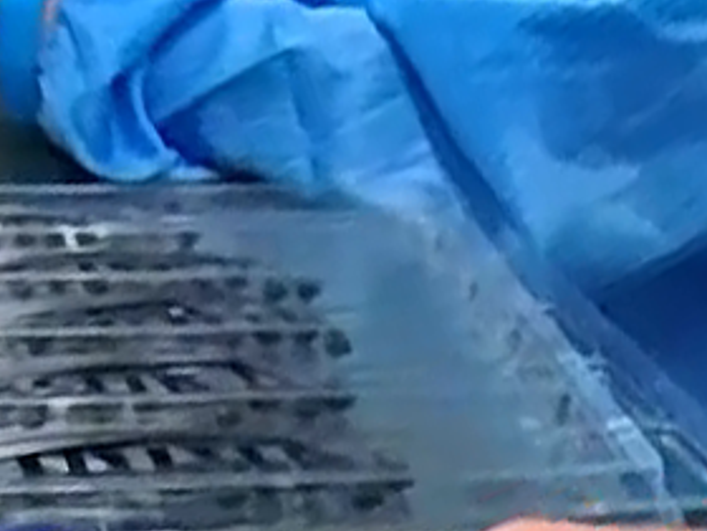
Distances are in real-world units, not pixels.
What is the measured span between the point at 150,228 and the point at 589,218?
0.15 metres

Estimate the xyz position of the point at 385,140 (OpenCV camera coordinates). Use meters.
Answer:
(0.010, -0.041, 0.571)

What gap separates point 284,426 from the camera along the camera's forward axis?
0.38m

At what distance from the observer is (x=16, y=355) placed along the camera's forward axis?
40.2cm

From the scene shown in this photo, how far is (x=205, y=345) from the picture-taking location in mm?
416

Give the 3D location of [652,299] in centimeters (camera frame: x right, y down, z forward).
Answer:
(10.6, 1.2, 62.9)

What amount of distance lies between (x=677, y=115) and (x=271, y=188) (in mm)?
129

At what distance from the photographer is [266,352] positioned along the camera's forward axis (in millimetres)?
416

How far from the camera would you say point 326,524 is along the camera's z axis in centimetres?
33.5

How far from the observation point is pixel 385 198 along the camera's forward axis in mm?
553

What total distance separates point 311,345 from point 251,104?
0.573ft

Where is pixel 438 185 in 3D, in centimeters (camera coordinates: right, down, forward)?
(2.7, -2.5, 55.5)

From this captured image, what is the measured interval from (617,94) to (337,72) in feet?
0.30

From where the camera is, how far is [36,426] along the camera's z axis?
1.187 feet

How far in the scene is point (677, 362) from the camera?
2.125 ft

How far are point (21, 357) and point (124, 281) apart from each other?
63mm

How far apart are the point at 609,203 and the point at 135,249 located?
0.16 m

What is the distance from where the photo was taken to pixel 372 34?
576 mm
